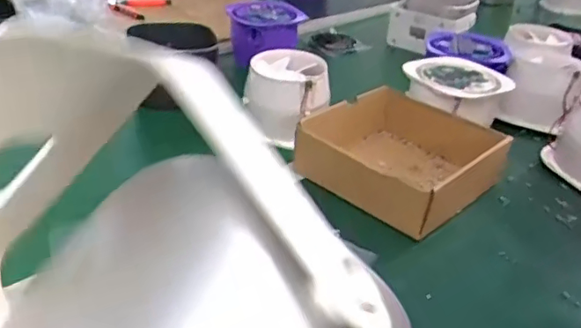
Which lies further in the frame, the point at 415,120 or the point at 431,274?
the point at 415,120

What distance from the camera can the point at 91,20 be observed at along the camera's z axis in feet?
3.390

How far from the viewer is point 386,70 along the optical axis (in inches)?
47.07

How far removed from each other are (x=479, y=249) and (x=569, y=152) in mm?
254

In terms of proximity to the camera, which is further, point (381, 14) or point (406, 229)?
point (381, 14)

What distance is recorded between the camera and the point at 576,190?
73.7cm

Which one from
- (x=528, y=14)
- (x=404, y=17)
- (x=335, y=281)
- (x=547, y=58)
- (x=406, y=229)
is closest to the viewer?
(x=335, y=281)

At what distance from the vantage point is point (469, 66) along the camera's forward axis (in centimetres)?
84.6

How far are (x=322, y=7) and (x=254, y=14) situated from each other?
489 mm

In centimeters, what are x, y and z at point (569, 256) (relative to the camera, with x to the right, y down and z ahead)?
(31.5, 10.4, 63.8)

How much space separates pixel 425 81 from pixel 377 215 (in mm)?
239

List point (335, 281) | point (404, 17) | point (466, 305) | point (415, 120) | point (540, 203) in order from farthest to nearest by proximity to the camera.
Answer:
point (404, 17), point (415, 120), point (540, 203), point (466, 305), point (335, 281)

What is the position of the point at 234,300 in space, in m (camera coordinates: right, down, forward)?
(-0.016, 0.040, 0.165)

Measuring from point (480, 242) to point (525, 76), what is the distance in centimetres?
35.1

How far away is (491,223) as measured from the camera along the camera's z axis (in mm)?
670

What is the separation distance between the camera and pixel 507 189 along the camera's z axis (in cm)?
71.6

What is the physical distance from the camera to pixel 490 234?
2.134ft

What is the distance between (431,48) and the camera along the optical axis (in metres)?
0.919

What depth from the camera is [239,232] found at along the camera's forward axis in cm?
18.0

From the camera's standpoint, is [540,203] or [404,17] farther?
[404,17]

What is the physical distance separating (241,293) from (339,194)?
52.0cm

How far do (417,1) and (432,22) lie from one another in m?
0.065

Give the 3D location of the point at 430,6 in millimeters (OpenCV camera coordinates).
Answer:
(303, -341, 1225)
